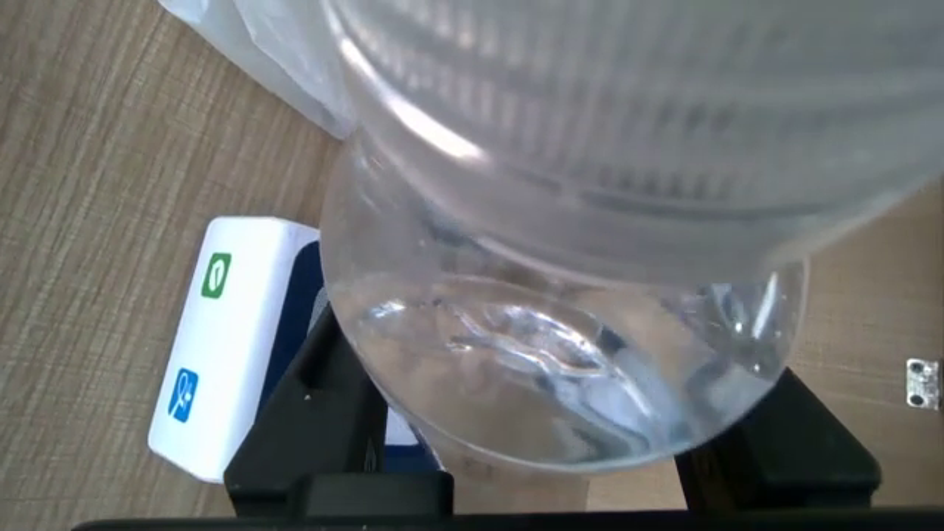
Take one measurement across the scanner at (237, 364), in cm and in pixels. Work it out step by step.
True size: about 9.4 cm
Edge pixels: (205, 481), (279, 218)
Apparent size = sqrt((279 - 205)^2 + (481 - 218)^2) = 273 px
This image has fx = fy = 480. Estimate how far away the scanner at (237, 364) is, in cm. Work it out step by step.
Distance = focal length * true size / apparent size = 480 * 9.4 / 273 = 16.5 cm
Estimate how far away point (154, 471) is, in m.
0.19
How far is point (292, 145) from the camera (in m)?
0.24
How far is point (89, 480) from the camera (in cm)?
17.8
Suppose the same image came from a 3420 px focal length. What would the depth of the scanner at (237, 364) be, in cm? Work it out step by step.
Distance = focal length * true size / apparent size = 3420 * 9.4 / 273 = 117.8 cm
